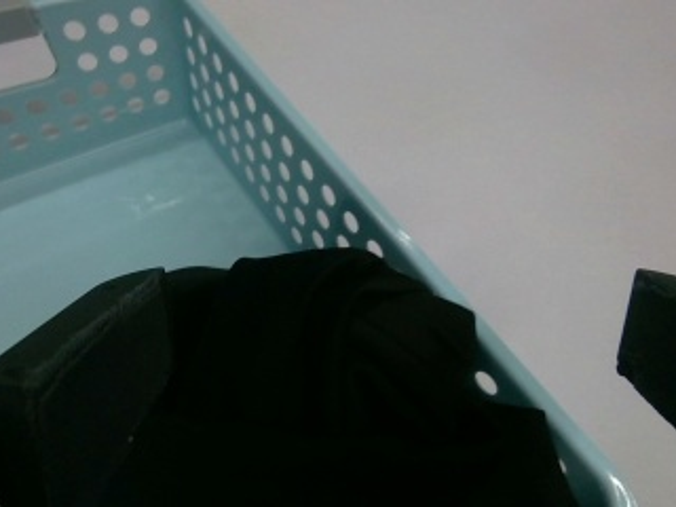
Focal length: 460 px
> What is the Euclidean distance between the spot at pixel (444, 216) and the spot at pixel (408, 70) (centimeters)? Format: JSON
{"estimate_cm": 13.6}
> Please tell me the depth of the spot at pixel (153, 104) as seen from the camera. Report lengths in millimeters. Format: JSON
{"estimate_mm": 266}
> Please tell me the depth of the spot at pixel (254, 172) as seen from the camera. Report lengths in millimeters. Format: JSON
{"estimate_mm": 240}
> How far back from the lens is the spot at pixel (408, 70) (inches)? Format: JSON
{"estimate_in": 13.8}
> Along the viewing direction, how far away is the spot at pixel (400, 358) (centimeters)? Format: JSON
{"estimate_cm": 12.4}
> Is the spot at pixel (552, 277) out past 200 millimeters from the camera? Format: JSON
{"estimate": true}
